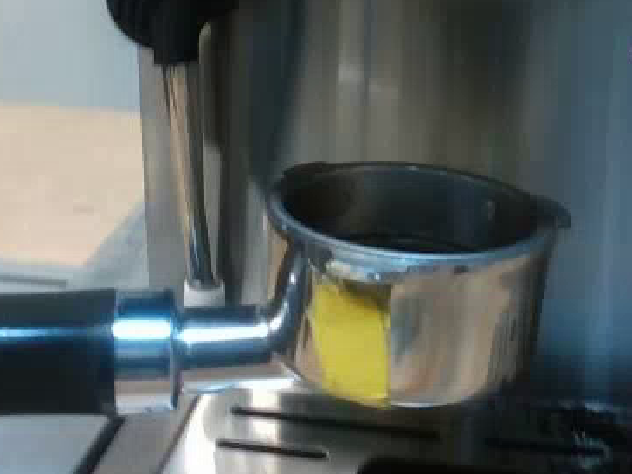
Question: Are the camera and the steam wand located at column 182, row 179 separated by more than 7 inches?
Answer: yes

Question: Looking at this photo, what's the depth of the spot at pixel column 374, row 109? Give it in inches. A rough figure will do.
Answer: around 12 inches

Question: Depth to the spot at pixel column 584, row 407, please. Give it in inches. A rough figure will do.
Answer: around 13 inches

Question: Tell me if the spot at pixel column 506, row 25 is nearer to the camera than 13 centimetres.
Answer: no

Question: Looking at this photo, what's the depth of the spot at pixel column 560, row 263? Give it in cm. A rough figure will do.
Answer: around 31 centimetres

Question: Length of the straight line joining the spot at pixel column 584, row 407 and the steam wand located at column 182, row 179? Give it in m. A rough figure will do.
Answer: around 0.14 metres

